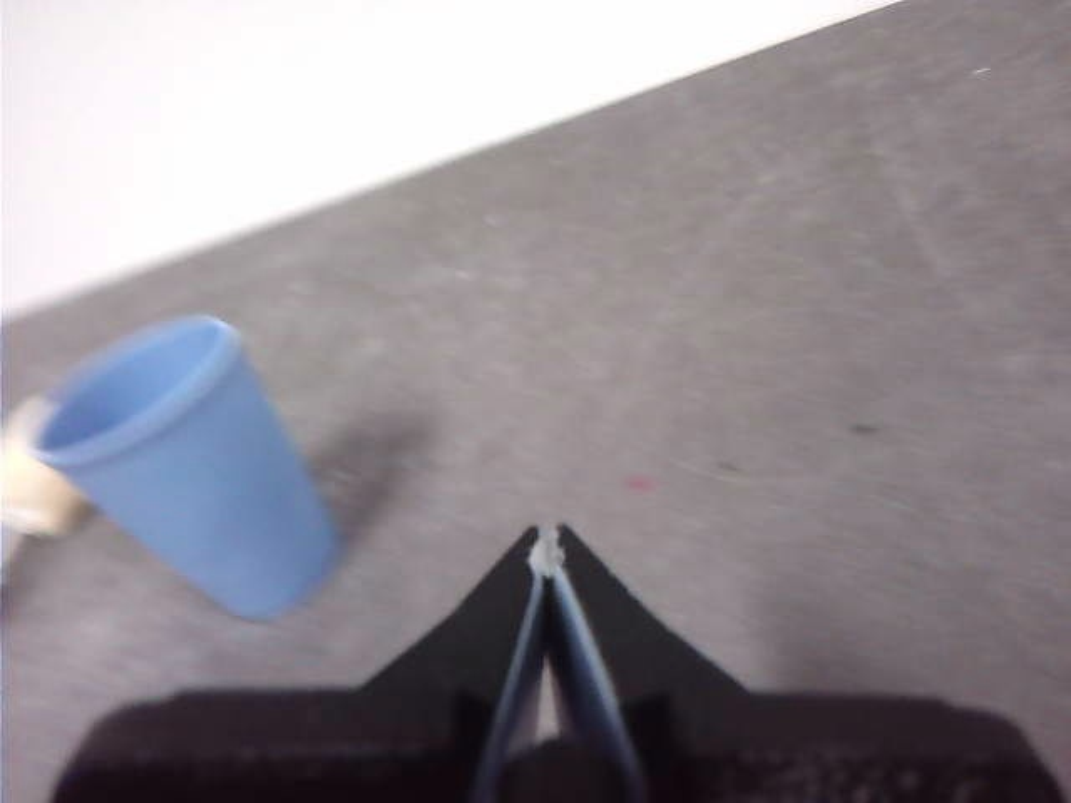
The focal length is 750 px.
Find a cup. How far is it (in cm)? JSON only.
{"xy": [186, 460], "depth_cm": 26.5}
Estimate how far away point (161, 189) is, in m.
0.743
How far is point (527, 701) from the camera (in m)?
0.105
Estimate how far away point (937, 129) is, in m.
0.443
